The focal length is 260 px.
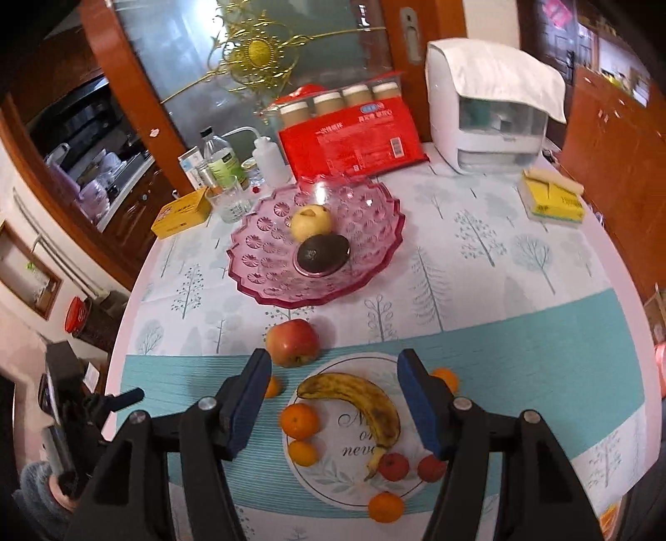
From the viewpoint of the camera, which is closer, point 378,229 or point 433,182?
point 378,229

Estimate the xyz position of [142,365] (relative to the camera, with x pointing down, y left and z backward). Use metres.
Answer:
(0.158, 0.383, -0.387)

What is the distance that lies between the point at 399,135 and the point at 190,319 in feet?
1.812

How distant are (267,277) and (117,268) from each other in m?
1.208

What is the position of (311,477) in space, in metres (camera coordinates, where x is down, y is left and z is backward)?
(0.233, 0.027, -0.245)

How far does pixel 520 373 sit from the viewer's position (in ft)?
0.825

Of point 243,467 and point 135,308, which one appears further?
point 135,308

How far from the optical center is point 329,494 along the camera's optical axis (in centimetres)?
23.0

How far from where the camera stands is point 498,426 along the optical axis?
65 millimetres

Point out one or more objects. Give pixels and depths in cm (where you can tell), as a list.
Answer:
- dark avocado [323, 252]: 36.9 cm
- yellow box [181, 212]: 55.7 cm
- white plate [334, 485]: 23.5 cm
- yellow sponge pack [554, 201]
- yellow fruit [310, 221]: 39.1 cm
- red apple [294, 342]: 28.9 cm

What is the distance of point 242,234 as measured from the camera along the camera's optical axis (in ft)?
1.353

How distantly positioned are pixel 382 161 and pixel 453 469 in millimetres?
529

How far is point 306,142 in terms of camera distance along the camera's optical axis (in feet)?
1.400

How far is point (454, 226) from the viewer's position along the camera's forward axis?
400 mm

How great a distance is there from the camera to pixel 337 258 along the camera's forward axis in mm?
373

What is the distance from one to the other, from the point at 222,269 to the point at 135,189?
1376mm

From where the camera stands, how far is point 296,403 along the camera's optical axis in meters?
0.304

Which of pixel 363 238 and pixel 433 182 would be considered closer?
pixel 363 238
